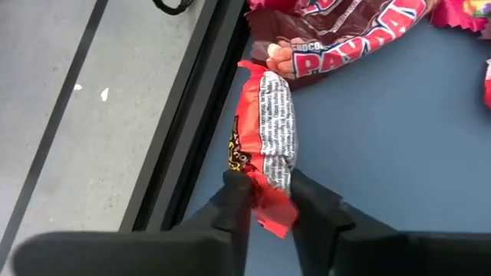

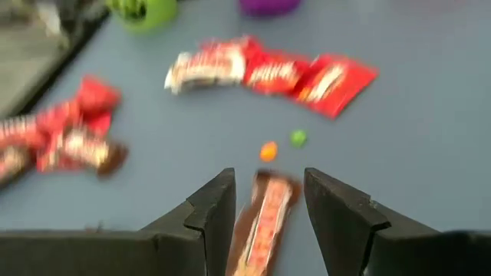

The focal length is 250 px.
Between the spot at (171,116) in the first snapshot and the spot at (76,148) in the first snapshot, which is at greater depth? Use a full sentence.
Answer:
Comparing the spot at (76,148) in the first snapshot and the spot at (171,116) in the first snapshot, the more distant object is the spot at (76,148) in the first snapshot.
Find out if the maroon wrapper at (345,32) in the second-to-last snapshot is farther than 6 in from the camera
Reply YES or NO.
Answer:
NO
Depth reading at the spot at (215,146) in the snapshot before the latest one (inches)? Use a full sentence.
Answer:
The distance between the lens and the spot at (215,146) in the snapshot before the latest one is 4.8 in.
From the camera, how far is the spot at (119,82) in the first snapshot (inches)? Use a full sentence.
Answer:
The distance between the lens and the spot at (119,82) in the first snapshot is 45.9 in.
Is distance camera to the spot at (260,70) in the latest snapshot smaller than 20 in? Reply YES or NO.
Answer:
YES
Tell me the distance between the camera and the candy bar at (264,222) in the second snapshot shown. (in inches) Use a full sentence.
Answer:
Seen from the camera, the candy bar at (264,222) in the second snapshot shown lies at a depth of 6.7 in.
